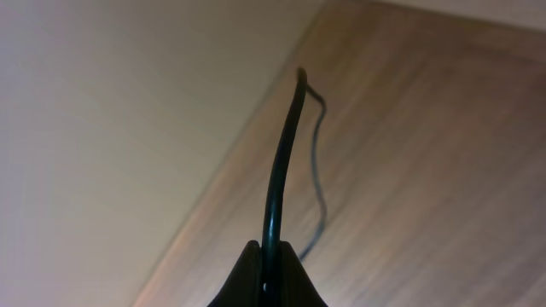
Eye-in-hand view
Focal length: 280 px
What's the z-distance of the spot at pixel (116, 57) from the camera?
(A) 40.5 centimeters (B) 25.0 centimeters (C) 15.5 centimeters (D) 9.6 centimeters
A

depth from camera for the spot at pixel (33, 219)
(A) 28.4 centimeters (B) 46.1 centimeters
B

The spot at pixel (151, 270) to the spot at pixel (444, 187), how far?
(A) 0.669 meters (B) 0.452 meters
A

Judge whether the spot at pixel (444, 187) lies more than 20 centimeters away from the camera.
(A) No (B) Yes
B

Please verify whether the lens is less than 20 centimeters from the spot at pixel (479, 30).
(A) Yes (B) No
B

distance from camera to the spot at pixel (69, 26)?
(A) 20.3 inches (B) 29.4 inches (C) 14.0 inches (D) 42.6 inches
C

